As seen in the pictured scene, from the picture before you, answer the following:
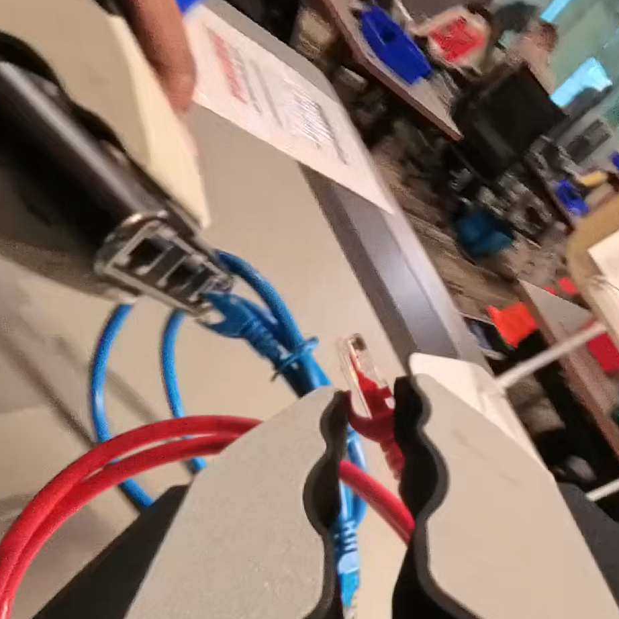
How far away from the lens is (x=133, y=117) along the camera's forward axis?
0.170 m

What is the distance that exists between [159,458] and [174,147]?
0.293 feet

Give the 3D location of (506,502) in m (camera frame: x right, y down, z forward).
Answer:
(0.033, 0.032, 0.082)

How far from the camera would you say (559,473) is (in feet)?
6.788

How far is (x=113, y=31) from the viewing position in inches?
6.81

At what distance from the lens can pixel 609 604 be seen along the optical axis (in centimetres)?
6.1

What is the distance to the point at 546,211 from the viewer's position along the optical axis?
484.1cm

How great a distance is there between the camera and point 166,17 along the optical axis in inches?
8.29

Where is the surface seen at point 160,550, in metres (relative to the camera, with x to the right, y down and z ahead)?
(-0.022, 0.037, 0.079)

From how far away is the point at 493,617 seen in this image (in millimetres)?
61

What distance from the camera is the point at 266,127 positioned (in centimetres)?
62.9

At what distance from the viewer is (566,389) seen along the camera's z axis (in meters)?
1.684

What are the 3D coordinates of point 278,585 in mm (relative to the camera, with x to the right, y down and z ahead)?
(-4, 39, 70)
